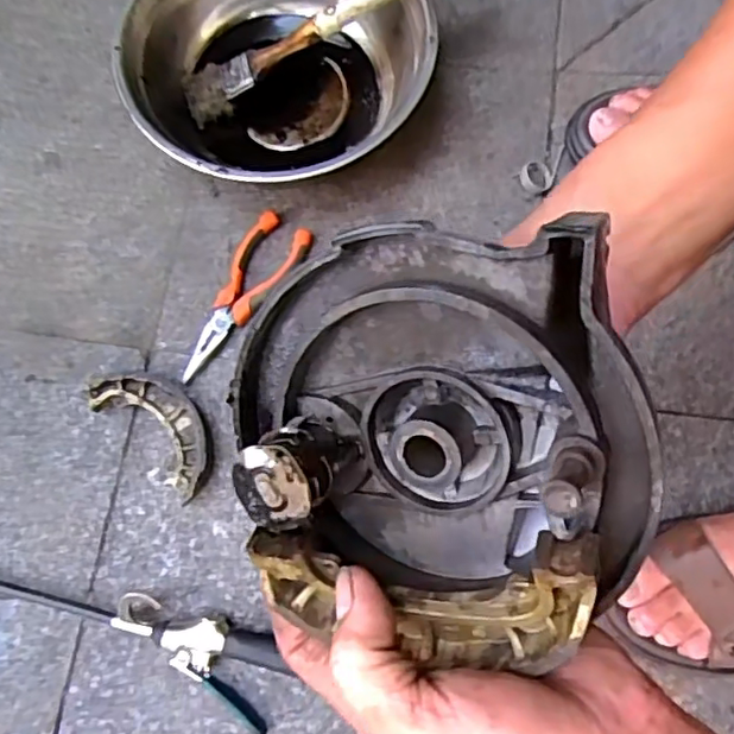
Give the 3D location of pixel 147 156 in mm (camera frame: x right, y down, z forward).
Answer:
(-188, -181, 620)

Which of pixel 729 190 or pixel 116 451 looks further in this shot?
pixel 116 451

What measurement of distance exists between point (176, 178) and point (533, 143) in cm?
30.8

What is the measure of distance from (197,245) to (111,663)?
327mm

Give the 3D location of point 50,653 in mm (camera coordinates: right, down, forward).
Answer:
(-226, 205, 517)

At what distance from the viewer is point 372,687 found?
8.57 inches

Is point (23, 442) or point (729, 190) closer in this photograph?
point (729, 190)

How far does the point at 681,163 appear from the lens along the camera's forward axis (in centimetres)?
27.4

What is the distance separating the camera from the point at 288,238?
1.975ft

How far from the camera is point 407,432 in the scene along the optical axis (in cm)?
24.6

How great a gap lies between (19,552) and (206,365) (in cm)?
19.3

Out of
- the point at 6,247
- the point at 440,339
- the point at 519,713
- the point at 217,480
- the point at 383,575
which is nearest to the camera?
the point at 519,713

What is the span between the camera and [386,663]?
0.221 meters

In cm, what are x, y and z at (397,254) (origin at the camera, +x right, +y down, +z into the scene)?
(1.0, -3.7, 23.5)

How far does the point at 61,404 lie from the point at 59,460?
0.045 m

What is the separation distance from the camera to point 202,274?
23.38 inches

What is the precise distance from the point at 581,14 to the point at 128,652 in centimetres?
65.0

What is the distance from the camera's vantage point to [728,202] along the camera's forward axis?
0.914 feet

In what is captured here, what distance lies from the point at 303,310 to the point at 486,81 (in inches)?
18.08

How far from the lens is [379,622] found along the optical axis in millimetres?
231

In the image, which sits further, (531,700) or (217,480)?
(217,480)

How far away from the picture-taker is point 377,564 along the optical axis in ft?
0.906

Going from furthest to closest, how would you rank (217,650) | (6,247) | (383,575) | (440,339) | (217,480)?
(6,247), (217,480), (217,650), (383,575), (440,339)
